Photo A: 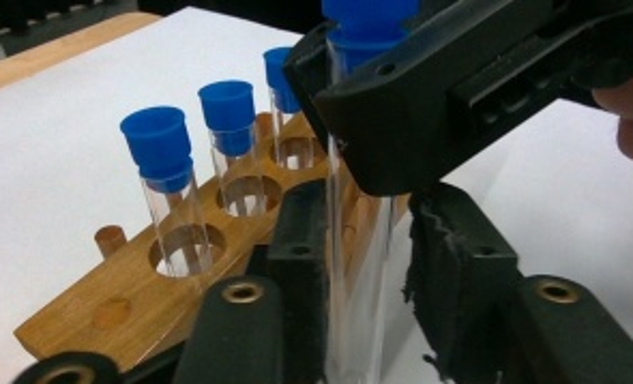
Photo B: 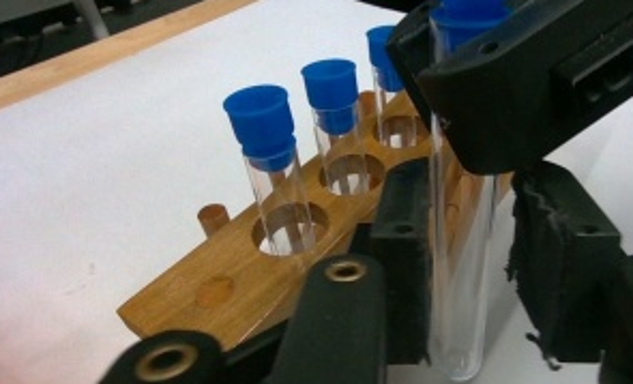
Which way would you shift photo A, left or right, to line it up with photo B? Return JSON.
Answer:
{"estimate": "right"}
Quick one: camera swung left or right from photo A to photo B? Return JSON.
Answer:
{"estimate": "left"}
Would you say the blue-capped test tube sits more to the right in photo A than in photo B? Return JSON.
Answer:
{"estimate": "no"}
